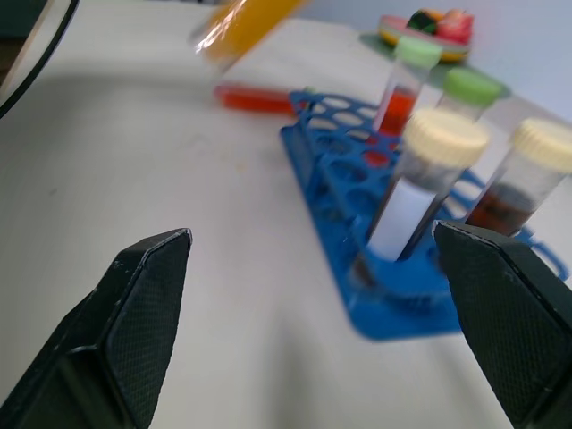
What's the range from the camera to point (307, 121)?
I'd estimate 30.0 centimetres.
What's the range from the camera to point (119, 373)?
I'd estimate 5.9 centimetres.
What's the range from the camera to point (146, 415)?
I'd estimate 6.8 centimetres.
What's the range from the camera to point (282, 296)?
I'd estimate 20.7 centimetres.
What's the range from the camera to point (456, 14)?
I'd estimate 70.7 centimetres.
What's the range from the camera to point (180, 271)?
I'd estimate 8.9 centimetres.
